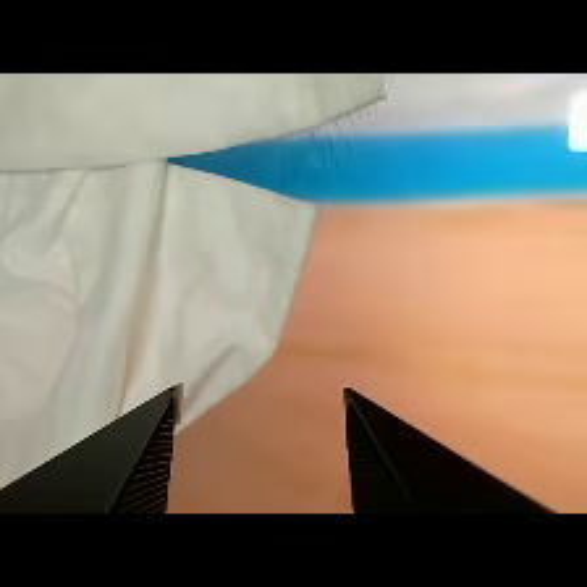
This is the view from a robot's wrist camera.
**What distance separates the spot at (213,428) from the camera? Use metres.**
Its depth is about 0.319 metres.

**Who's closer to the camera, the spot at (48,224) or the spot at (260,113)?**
The spot at (260,113), by the look of it.

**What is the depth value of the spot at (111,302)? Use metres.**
Estimated at 0.322 metres.

